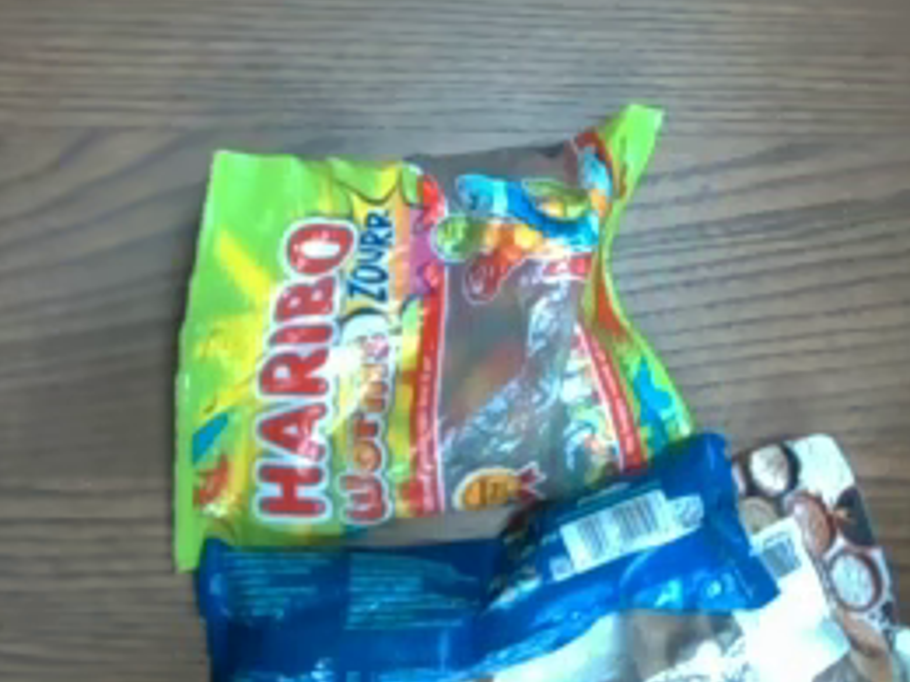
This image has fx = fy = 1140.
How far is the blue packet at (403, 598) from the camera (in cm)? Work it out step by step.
Real size ≈ 17.8 cm
Opposite edges: (206, 642), (740, 526)
Apparent size = √((740 − 206)² + (642 − 526)²) = 546 px
Depth = focal length × real size ÷ apparent size = 1140 × 17.8 ÷ 546 = 37.2 cm
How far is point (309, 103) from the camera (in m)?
0.41
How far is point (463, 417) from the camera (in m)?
0.37
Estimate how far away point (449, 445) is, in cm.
37.1
